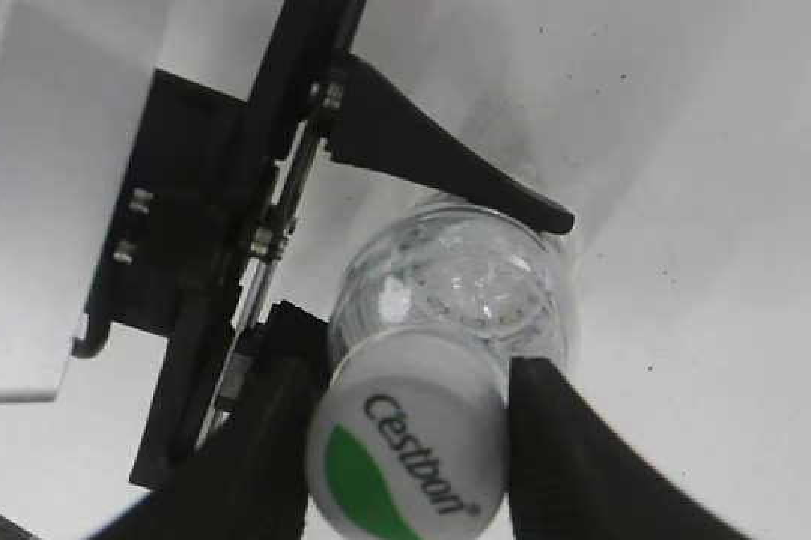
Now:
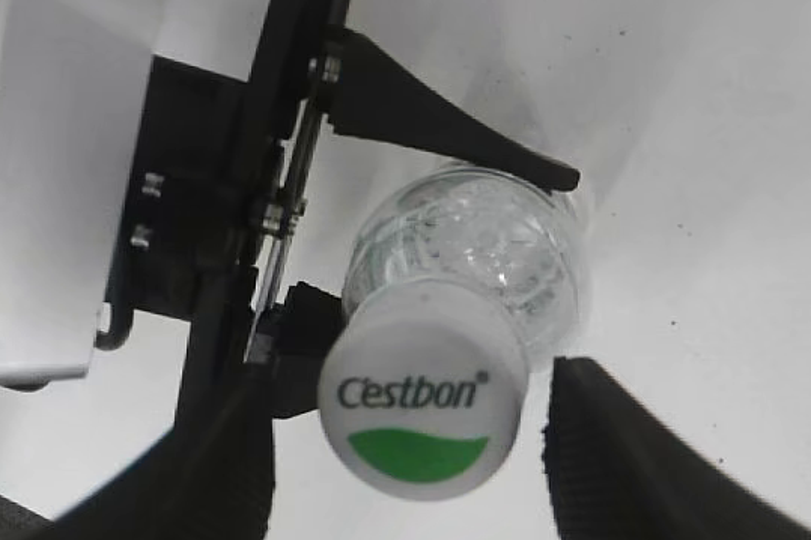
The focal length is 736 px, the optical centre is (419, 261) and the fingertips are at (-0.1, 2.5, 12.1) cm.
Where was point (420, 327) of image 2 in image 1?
[406, 381]
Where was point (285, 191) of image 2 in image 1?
[276, 213]
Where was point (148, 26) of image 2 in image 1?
[148, 49]
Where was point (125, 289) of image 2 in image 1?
[105, 301]
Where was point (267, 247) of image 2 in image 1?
[252, 266]
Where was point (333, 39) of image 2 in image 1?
[337, 65]
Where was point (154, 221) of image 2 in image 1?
[139, 238]
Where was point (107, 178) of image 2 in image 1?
[94, 198]
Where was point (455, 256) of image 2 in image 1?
[441, 284]
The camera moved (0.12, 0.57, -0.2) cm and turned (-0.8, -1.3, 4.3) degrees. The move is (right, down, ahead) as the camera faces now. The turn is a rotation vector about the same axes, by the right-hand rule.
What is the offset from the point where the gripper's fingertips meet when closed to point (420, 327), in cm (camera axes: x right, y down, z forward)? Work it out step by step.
Same point in image 1: (406, 381)
Lens distortion: small
Without the rotation = (406, 381) rotated by (0.8, 1.3, -4.3) degrees = (431, 370)
Shift in y = 370 - 327 = 43 px
Pixels from centre = 370 - 261 = 109 px
Depth = (focal length · move down - pixels from centre · move ahead) / shift = (736 · 0.57 - 109 · (-0.2)) / 43 = (419.52 - (-21.8)) / 43 = 441.32 / 43 = 10.3 cm
Right of the camera = (x - centre x) · depth / focal length = (420 - 419) · 10.3 / 736 = 0.0 cm
Down from the camera = (y - centre y) · depth / focal length = (327 - 261) · 10.3 / 736 = 0.9 cm
Offset = (right, down, depth) - fingertips = (0.0, 0.9, 10.3) - (-0.1, 2.5, 12.1) = (0.1, -1.6, -1.8) cm
Would the fingertips close on that exact spot? no
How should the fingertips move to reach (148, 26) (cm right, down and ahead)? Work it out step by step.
Same point in image 1: (148, 49)
Lens distortion: small
Without the rotation = (148, 49) rotated by (0.8, 1.3, -4.3) degrees = (150, 60)
Shift in y = 60 - 26 = 34 px
Pixels from centre = 60 - 261 = -201 px
Depth = (focal length · move down - pixels from centre · move ahead) / shift = (736 · 0.57 - (-201) · (-0.2)) / 34 = (419.52 - 40.2) / 34 = 379.32 / 34 = 11.2 cm
Right of the camera = (x - centre x) · depth / focal length = (148 - 419) · 11.2 / 736 = -4.1 cm
Down from the camera = (y - centre y) · depth / focal length = (26 - 261) · 11.2 / 736 = -3.6 cm
Offset = (right, down, depth) - fingertips = (-4.1, -3.6, 11.2) - (-0.1, 2.5, 12.1) = (-4.0, -6.1, -0.9) cm
Would the fingertips close on that exact spot? no
